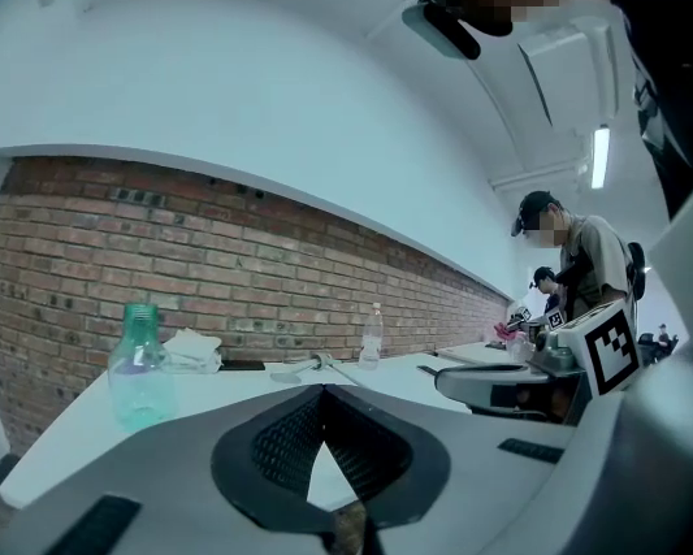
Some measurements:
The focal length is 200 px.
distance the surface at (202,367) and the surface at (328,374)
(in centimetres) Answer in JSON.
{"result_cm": 32.6}

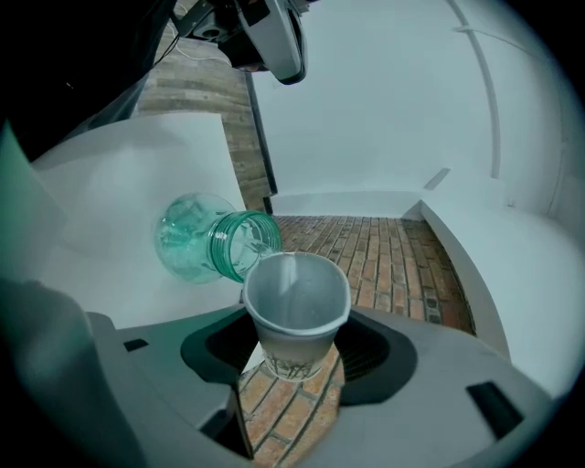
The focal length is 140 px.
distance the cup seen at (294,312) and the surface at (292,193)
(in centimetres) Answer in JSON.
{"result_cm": 138.4}

